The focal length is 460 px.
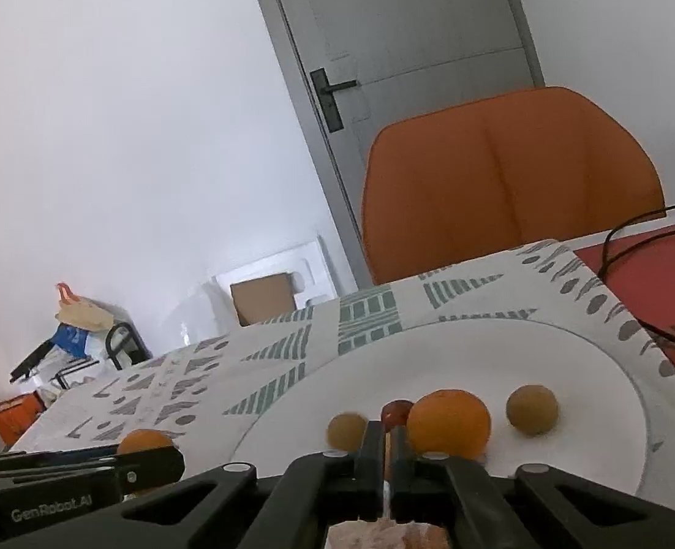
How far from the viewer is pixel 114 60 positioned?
1.564 metres

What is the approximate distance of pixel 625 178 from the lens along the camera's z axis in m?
0.593

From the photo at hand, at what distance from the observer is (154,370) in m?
0.506

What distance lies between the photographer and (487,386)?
0.813 ft

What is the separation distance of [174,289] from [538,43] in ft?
5.631

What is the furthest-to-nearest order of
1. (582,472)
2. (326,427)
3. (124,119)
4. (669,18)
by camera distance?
(124,119) > (669,18) > (326,427) > (582,472)

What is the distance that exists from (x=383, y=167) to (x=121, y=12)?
5.111 feet

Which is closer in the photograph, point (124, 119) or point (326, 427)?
point (326, 427)

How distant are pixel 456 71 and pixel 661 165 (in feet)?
2.739

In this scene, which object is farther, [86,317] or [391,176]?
[86,317]

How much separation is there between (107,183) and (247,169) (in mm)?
631

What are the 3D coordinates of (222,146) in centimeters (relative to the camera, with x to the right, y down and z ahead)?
(-44.0, -49.0, 165.9)

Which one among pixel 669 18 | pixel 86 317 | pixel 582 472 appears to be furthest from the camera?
pixel 86 317

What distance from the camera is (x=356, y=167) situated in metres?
1.642

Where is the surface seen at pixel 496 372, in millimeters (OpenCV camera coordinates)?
(92, 56, 249)

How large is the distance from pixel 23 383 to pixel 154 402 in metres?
1.913

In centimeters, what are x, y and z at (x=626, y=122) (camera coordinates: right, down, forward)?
(75.8, -43.6, 100.5)

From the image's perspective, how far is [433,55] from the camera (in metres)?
1.487

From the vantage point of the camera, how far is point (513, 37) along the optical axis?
1434 millimetres

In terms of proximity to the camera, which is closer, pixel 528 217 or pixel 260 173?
pixel 528 217

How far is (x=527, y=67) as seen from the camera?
1.463 m

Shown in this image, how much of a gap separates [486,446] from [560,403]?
45mm

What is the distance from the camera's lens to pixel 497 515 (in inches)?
2.52
